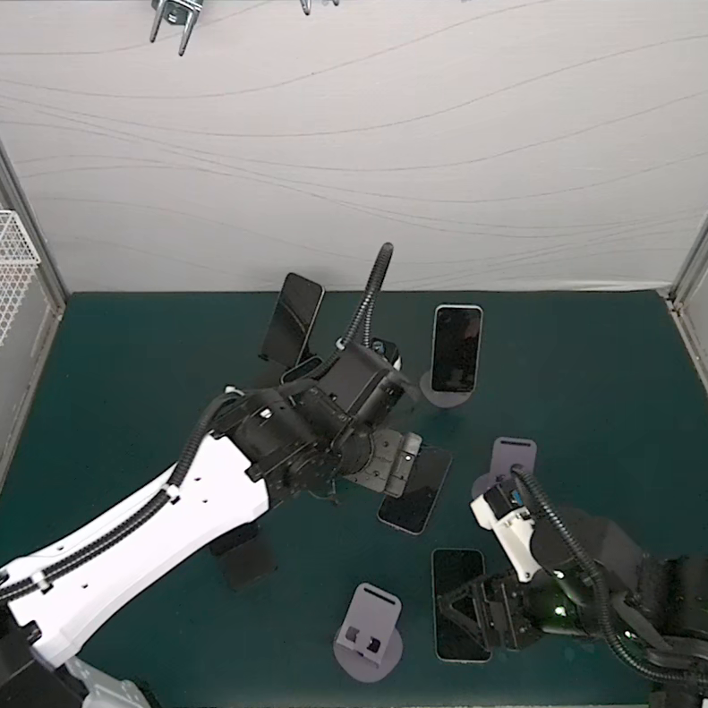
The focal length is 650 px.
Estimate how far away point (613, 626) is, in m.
0.512
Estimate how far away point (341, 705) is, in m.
0.794
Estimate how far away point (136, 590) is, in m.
0.453
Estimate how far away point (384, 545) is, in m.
0.937
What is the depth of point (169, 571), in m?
0.480
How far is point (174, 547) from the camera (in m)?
0.451
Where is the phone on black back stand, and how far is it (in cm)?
(292, 310), 138.7 cm
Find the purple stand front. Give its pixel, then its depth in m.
(369, 645), 0.784 m
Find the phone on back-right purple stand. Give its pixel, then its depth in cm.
(456, 360), 103.3 cm
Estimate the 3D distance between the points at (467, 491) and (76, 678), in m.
0.635
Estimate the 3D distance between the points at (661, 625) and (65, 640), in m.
0.442
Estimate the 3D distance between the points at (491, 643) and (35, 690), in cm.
39.3
